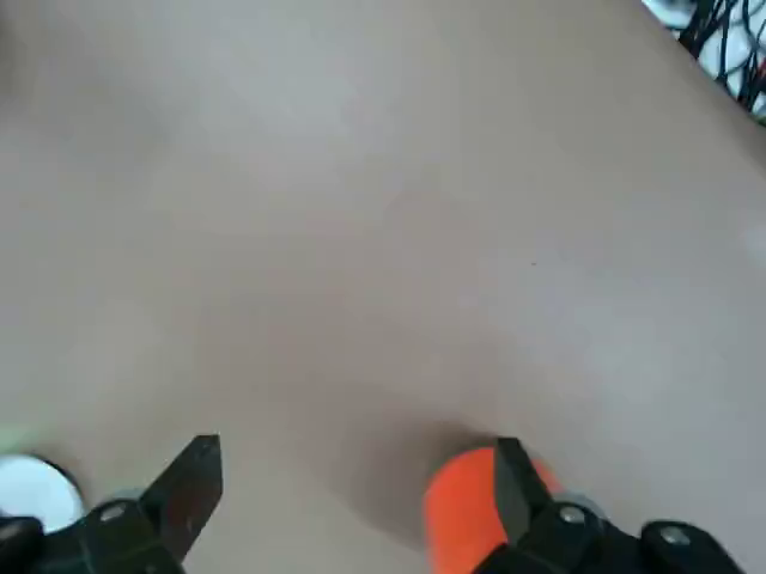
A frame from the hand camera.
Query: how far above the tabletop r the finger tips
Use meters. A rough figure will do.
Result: around 0.46 m
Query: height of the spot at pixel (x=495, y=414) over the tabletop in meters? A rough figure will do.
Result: around 0.00 m
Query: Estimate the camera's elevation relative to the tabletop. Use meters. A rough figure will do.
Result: around 0.60 m
